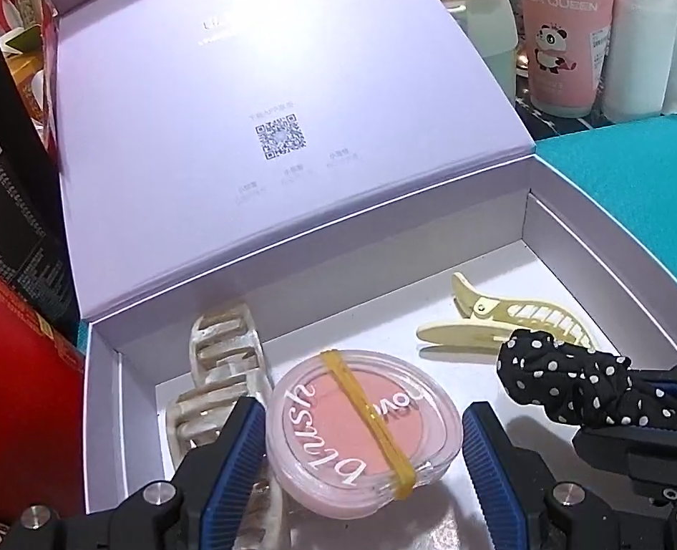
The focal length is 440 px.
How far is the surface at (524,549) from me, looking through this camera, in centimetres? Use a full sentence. From the viewpoint of this photo, the surface at (524,549) is 6.1 centimetres away.
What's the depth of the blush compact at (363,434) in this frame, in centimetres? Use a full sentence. The estimated depth of the blush compact at (363,434) from the camera is 11.1 centimetres.
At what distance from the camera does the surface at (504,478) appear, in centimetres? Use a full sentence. The depth at the surface at (504,478) is 7.9 centimetres.
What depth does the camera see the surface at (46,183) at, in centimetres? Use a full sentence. The distance from the camera to the surface at (46,183) comes out to 20.9 centimetres.
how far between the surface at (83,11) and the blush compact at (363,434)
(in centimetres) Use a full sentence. The straight-line distance between the surface at (83,11) and the blush compact at (363,434) is 29.9 centimetres.
